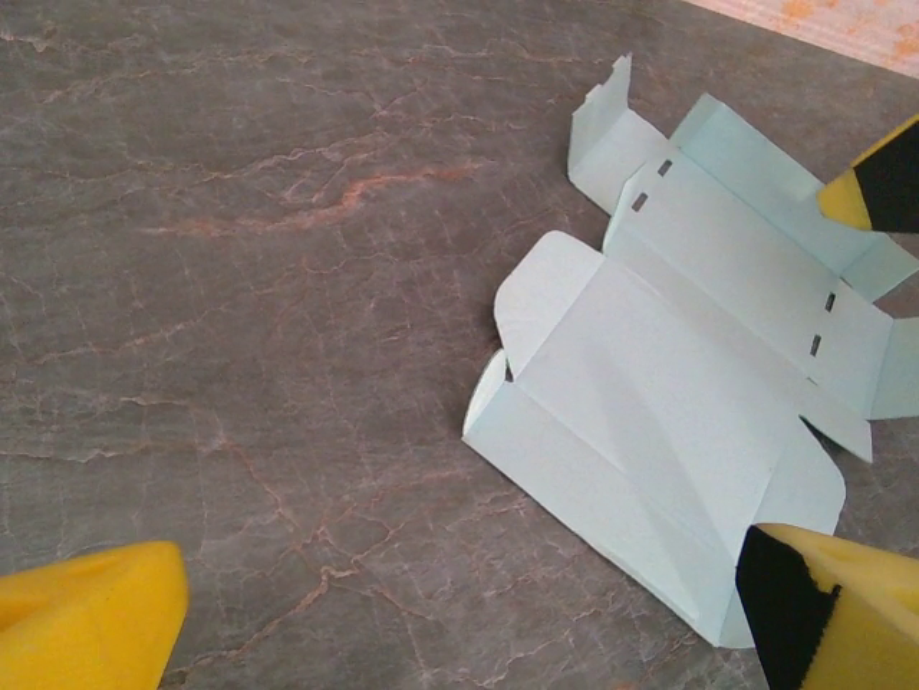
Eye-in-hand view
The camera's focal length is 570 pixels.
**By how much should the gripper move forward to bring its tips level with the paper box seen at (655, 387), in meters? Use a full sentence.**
Moving straight along its axis, the tool tip reaches the level of the paper box seen at (655, 387) after 0.196 m.

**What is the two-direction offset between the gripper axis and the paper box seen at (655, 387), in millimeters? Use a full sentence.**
To center the paper box seen at (655, 387) on the tool axis, the gripper moves 105 mm right and 80 mm down.

